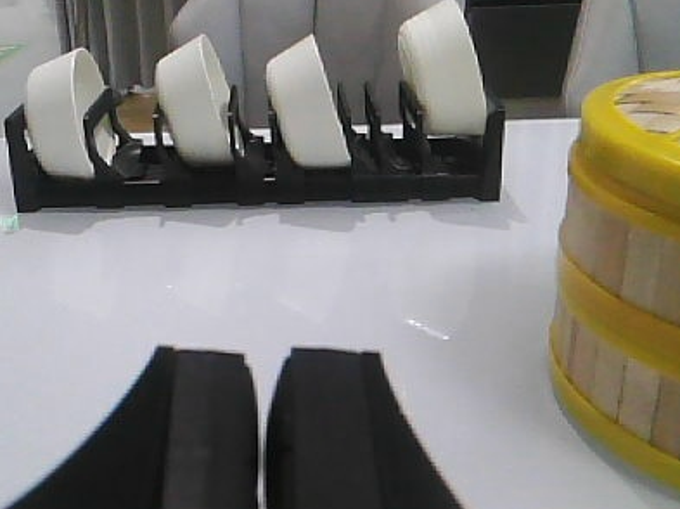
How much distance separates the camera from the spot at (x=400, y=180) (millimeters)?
Roughly 699 mm.

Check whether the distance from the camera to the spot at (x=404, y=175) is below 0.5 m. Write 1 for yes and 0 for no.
0

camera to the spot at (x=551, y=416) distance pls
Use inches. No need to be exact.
The spot at (x=551, y=416) sits about 17 in away.

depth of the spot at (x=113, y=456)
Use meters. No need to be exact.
Its depth is about 0.09 m.

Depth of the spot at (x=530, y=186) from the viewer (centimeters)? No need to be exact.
75 cm.

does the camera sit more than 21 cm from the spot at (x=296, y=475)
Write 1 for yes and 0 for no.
0

